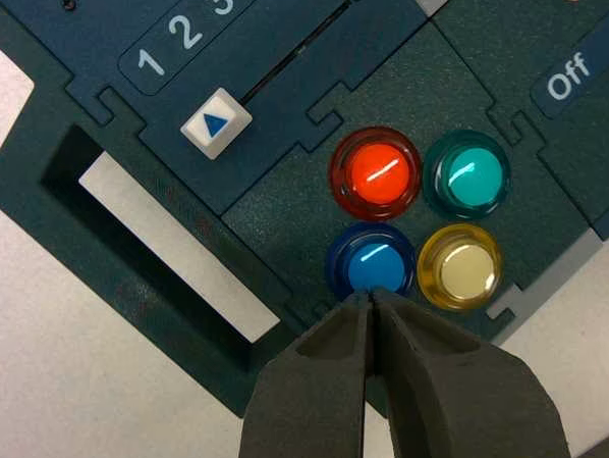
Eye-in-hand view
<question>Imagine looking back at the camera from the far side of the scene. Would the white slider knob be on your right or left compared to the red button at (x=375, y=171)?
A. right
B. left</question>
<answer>A</answer>
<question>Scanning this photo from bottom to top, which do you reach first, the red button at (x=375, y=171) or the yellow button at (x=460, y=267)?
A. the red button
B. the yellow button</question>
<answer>B</answer>
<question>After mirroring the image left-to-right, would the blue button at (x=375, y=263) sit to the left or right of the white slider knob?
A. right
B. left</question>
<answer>B</answer>
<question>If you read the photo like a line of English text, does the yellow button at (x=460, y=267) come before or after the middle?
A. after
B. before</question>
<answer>A</answer>
